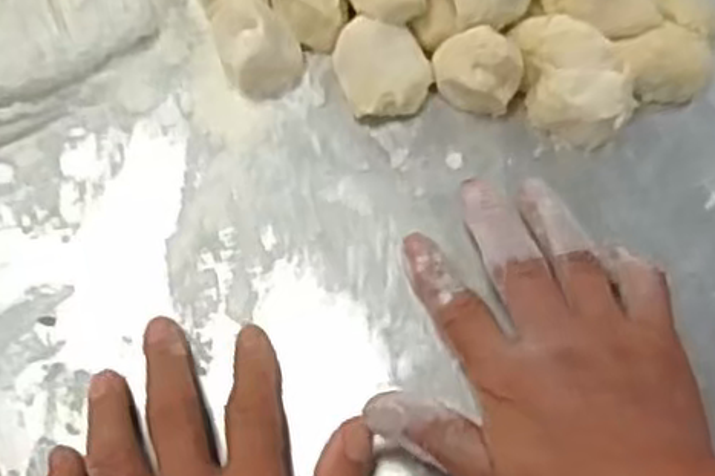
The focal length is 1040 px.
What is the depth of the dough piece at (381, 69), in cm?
49.9
